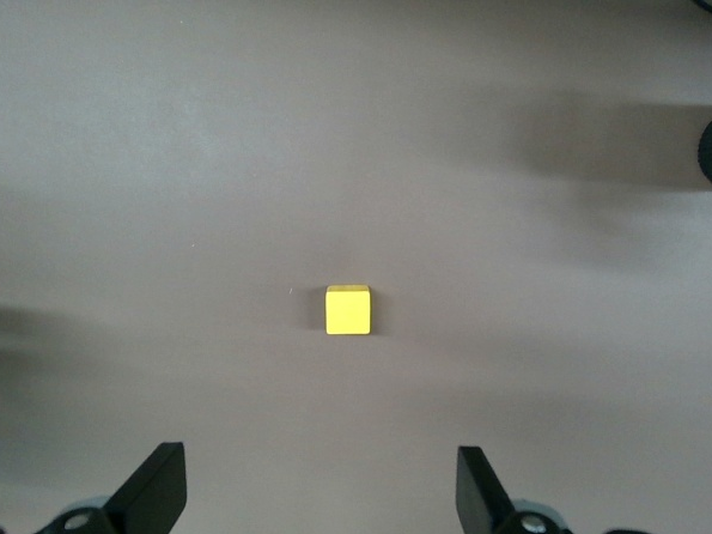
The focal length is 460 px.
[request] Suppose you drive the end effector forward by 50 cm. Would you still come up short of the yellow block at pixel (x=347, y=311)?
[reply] No.
